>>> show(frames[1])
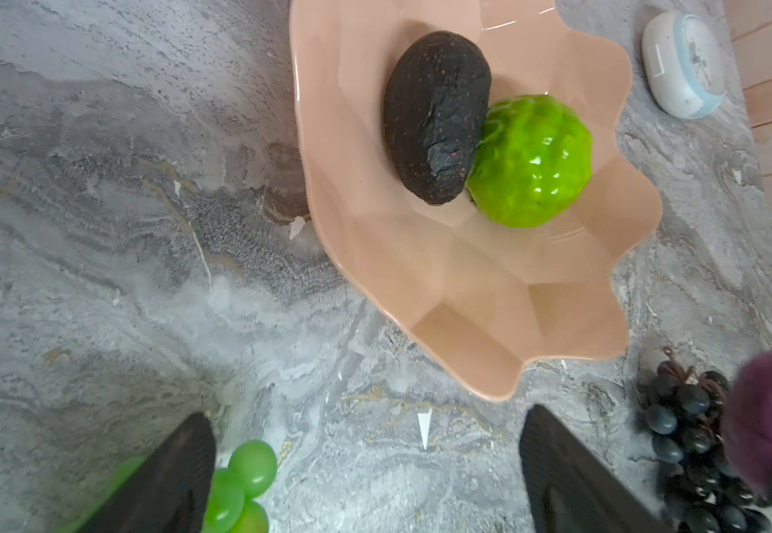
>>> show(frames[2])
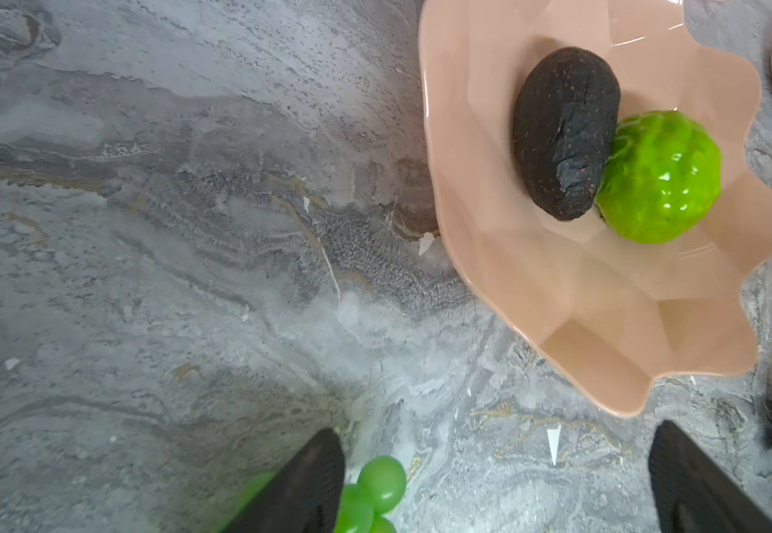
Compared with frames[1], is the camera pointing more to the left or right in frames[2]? left
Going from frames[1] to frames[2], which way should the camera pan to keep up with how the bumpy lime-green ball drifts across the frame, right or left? right
